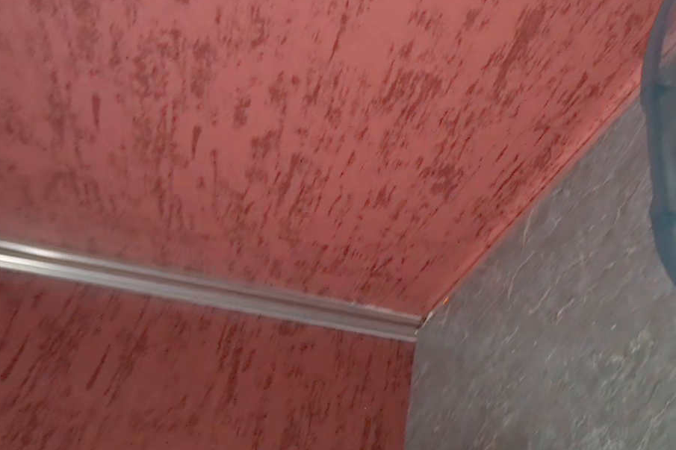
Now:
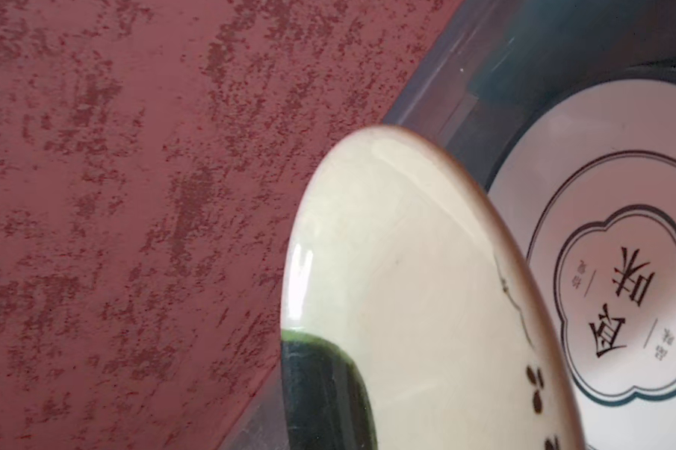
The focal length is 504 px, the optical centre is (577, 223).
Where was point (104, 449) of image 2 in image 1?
[389, 254]
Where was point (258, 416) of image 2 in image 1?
[497, 252]
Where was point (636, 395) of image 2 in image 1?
out of view
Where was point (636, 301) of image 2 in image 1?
out of view
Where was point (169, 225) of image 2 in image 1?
[505, 51]
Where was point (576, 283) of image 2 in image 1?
out of view
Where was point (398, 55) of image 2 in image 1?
out of view
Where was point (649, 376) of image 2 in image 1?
out of view
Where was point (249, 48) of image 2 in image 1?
out of view
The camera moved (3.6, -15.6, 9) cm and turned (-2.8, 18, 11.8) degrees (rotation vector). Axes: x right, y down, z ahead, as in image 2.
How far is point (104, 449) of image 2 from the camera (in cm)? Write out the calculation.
Match in image 1: (389, 254)
Lens distortion: small, but non-square pixels can throw off triangulation
Depth by eye: about 59.8 cm
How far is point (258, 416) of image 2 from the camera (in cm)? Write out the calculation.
Match in image 1: (497, 252)
Lens distortion: small, but non-square pixels can throw off triangulation
Depth by eye: about 57.8 cm
